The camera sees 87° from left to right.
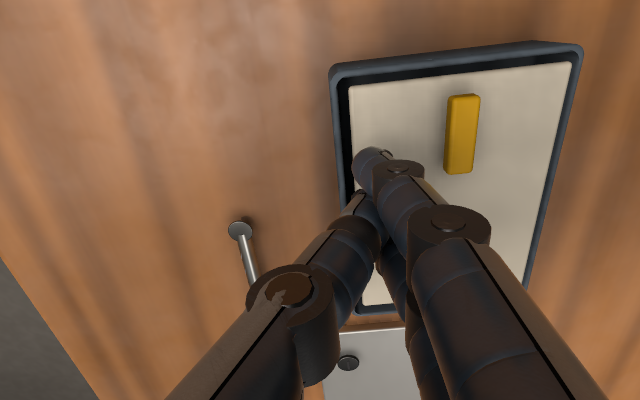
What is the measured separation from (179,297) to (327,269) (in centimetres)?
20.9

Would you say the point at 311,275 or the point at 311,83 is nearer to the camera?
the point at 311,275

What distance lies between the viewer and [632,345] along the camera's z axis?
285 millimetres

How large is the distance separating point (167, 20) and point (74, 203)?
0.131m

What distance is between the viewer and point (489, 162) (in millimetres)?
161

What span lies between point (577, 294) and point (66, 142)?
365 mm

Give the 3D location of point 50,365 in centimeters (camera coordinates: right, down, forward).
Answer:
(-126.3, 77.5, 157.3)

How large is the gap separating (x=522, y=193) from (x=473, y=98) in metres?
0.064

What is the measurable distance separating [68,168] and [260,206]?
0.382 feet

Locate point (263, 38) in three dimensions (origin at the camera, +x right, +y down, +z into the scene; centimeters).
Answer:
(-2.9, -8.2, 17.1)

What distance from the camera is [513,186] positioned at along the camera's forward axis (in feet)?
0.550

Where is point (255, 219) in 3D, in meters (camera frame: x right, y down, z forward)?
(-0.042, 0.013, 0.221)

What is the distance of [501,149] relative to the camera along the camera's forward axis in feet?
0.519

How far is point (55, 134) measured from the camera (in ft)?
0.632

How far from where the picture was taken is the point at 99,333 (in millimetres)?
269

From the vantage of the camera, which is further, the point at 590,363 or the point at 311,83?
the point at 590,363

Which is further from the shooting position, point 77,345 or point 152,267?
point 77,345

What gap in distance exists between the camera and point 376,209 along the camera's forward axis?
0.354 feet

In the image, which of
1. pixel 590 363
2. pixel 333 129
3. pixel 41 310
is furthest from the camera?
pixel 590 363

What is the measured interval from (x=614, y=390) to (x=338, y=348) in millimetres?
386

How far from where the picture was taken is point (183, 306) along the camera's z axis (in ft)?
0.843

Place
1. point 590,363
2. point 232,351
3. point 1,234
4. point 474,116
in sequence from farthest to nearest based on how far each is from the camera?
point 590,363
point 1,234
point 474,116
point 232,351

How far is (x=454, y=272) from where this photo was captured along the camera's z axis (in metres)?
0.061
